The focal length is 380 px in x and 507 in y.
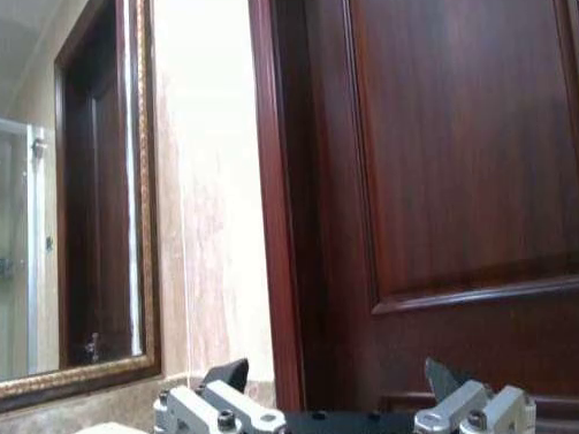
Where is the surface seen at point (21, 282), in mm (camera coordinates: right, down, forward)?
(-1516, 284, 2263)

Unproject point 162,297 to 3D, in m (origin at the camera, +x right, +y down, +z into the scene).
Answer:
(-0.350, 0.169, 1.081)

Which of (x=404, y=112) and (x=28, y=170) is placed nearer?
(x=404, y=112)

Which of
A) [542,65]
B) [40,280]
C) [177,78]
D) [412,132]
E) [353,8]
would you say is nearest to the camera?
[542,65]

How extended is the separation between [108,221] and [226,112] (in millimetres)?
989

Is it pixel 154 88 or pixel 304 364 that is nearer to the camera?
pixel 304 364

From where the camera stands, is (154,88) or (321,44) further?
(154,88)

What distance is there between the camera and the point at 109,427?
0.766m

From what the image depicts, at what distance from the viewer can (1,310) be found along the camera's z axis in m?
2.446

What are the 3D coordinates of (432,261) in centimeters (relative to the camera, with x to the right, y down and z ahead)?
(27.7, 6.4, 70.4)

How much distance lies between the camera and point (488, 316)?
623 millimetres

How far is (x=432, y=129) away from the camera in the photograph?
2.378 feet

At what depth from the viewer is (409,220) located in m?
0.746

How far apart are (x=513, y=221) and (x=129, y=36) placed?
1.018 m

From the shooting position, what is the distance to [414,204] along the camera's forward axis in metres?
0.738

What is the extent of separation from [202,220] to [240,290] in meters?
0.230

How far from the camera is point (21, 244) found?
2.297 metres

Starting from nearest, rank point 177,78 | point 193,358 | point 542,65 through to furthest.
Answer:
point 542,65
point 193,358
point 177,78

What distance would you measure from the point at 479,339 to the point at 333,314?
1.075ft

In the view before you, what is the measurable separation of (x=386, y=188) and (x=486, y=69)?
0.248 m

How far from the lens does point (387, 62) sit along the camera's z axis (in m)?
0.807

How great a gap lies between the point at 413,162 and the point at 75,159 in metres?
1.779

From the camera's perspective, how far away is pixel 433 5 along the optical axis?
741 mm
